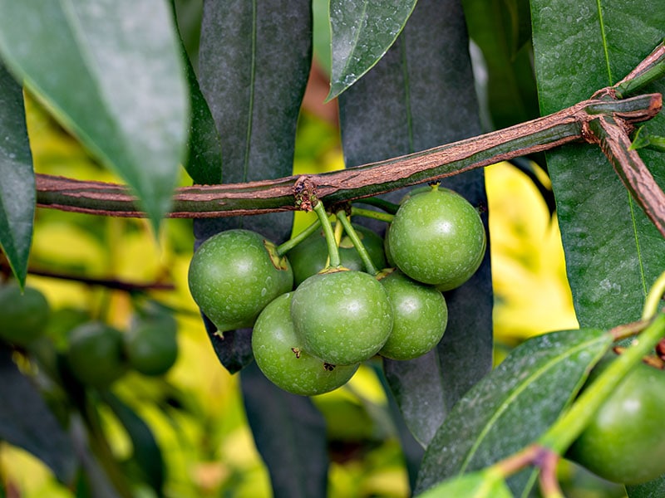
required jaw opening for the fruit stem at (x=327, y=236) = 0.2 centimetres
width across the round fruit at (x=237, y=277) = 2.4 centimetres
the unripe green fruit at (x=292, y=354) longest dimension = 2.4 centimetres
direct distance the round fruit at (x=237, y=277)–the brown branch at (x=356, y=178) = 3.8 centimetres
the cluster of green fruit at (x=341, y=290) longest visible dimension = 6.8 centimetres
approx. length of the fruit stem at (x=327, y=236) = 1.7 centimetres
